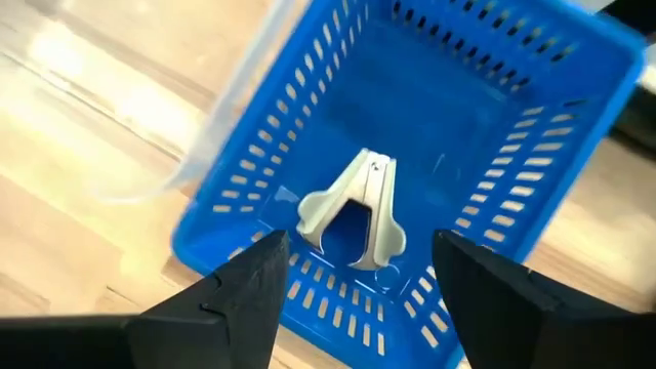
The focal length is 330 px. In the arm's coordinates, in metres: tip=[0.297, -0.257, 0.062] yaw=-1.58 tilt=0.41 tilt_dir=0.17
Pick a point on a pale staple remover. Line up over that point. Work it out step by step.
Pale staple remover: pixel (378, 195)
Spot straight below the gripper: (364, 229)
Gap right in the image ≈ 0.007 m
Gap up in the image ≈ 0.016 m
Image right, in the arm's axes = (cos(yaw), sin(yaw)) = (cos(-1.58), sin(-1.58)) = (-0.009, -1.000)
Image up, in the arm's axes = (-sin(yaw), cos(yaw)) = (1.000, -0.009)
Move = gap right * image right + gap up * image up = 0.007 * (-0.009, -1.000) + 0.016 * (1.000, -0.009) = (0.016, -0.007) m
New position = tip + move = (0.297, -0.257) + (0.016, -0.007) = (0.313, -0.264) m
Length of the move = sqrt(0.016^2 + (-0.007)^2) = 0.017 m
Lined up to begin with (within 0.02 m)? 0.017 < 0.02, so yes
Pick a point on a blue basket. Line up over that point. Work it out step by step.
Blue basket: pixel (533, 154)
Spot straight below the gripper: (364, 229)
Gap right in the image ≈ 0.072 m
Gap up in the image ≈ 0.034 m
Image right, in the arm's axes = (cos(yaw), sin(yaw)) = (cos(-1.58), sin(-1.58)) = (-0.009, -1.000)
Image up, in the arm's axes = (-sin(yaw), cos(yaw)) = (1.000, -0.009)
Move = gap right * image right + gap up * image up = 0.072 * (-0.009, -1.000) + 0.034 * (1.000, -0.009) = (0.033, -0.072) m
New position = tip + move = (0.297, -0.257) + (0.033, -0.072) = (0.330, -0.329) m
Length of the move = sqrt(0.033^2 + (-0.072)^2) = 0.079 m
Lined up to begin with (within 0.02 m)? 0.079 >= 0.02, so no
